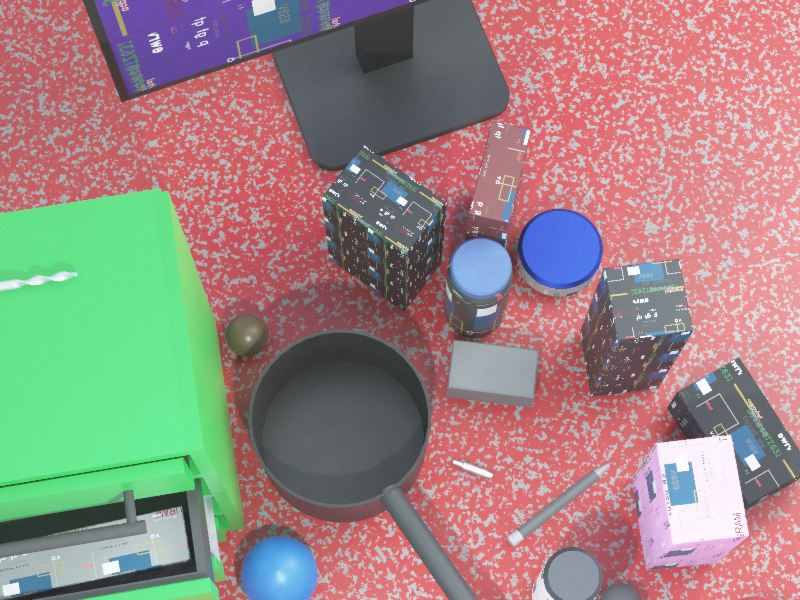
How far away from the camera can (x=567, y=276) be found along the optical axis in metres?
1.637

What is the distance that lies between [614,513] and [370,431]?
0.822 feet

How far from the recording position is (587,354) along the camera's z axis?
1622 mm

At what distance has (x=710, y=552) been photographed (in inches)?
59.55

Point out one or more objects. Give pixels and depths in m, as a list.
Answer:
- plug (473, 469): 1.605 m

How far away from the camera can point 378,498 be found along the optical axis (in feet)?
4.952

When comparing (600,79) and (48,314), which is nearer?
(48,314)

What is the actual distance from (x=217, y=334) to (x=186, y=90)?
270mm

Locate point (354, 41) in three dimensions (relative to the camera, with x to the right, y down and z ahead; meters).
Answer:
(-0.048, -0.273, 1.741)

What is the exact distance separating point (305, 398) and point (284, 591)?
207 millimetres

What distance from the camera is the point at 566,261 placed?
5.386 ft

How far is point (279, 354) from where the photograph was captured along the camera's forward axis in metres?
1.550

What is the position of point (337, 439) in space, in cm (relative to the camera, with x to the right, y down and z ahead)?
(-6.1, 13.7, 161.9)

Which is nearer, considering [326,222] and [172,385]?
[172,385]

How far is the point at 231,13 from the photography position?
1.486 m

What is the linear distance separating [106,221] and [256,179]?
41.1 cm

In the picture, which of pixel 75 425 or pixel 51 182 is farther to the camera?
pixel 51 182

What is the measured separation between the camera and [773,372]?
1.644 m
